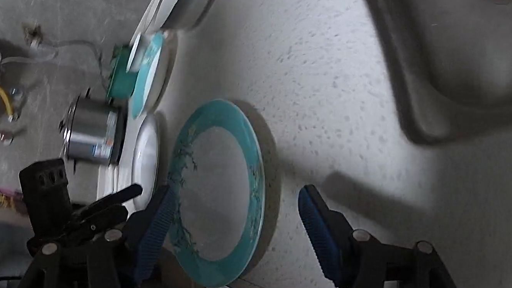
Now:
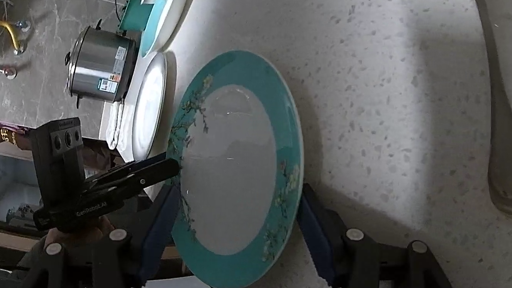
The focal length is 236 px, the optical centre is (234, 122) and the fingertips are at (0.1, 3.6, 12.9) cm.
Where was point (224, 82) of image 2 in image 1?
[205, 127]
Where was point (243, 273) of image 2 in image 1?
[234, 266]
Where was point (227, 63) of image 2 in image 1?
[205, 112]
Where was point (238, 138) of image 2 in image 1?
[219, 168]
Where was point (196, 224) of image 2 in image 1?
[197, 246]
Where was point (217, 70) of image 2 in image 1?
[198, 119]
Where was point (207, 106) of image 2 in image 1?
[193, 150]
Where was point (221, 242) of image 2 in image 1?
[215, 251]
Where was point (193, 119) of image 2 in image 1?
[184, 163]
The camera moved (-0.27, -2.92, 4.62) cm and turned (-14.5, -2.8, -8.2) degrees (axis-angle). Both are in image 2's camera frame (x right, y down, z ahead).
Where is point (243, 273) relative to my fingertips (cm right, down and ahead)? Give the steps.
Match in image 1: (234, 266)
Lens distortion: large, but it mostly cancels out here
Corrected for the turn = (234, 266) rotated by (14.5, 2.8, 8.2) degrees = (231, 193)
Parallax in y = 193 − 273 = -80 px
Pixels from centre = 193 − 122 = 71 px
Depth = (focal length × move down − pixels from centre × move ahead) / parallax = (236 × (-2.92) − 71 × 4.62) / (-80) = (-689.12 − 328.02) / (-80) = -1017.14 / (-80) = 12.7 cm
Right of the camera ≈ 0.6 cm
Down from the camera ≈ 9.5 cm
Offset = (right, down, depth) − fingertips = (0.6, 9.5, 12.7) − (0.1, 3.6, 12.9) = (0.5, 5.9, -0.2) cm
If I closed now, would that point be between the fingertips? no
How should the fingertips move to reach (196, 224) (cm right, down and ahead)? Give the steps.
Match in image 1: (197, 246)
Lens distortion: too large to triangulate
Depth ≈ 18.0 cm
Right of the camera ≈ -3.2 cm
Down from the camera ≈ 8.5 cm
Offset = (right, down, depth) − fingertips = (-3.2, 8.5, 18.0) − (0.1, 3.6, 12.9) = (-3.3, 4.9, 5.1) cm
If I closed now, would that point be between the fingertips? no
